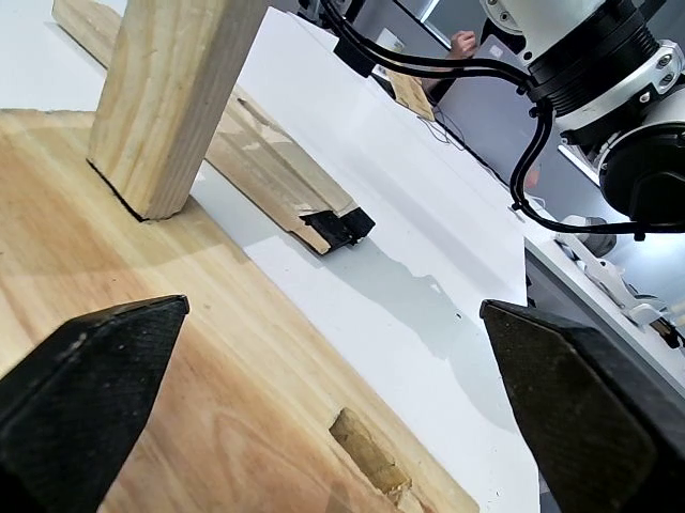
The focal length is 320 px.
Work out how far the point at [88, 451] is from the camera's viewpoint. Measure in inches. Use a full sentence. The distance between the lens and the point at [88, 451] is 2.4 inches.
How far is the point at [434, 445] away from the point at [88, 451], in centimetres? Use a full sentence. A straight line from the point at [434, 445] to the point at [88, 451] would be 16.5 centimetres long.
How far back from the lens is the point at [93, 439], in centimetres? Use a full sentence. Along the camera's viewing axis, the point at [93, 439] is 6.2 centimetres out.
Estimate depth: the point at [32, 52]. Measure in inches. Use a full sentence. From the viewpoint of this photo, the point at [32, 52] is 7.5 inches away.
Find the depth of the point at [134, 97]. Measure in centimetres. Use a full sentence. The distance from the camera to the point at [134, 97] is 11.9 centimetres.
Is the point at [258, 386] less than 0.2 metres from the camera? yes
